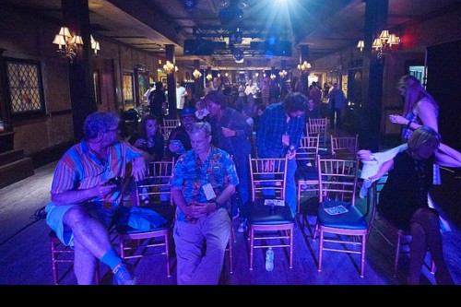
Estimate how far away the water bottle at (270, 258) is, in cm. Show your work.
Edges: (269, 247), (269, 271)
Real size ≈ 21.6 cm
Size in pixels = 271 - 247 = 24 px
Focal length ≈ 280 px
Depth = focal length × real size / size in pixels = 280 × 21.6 / 24 = 252.0 cm
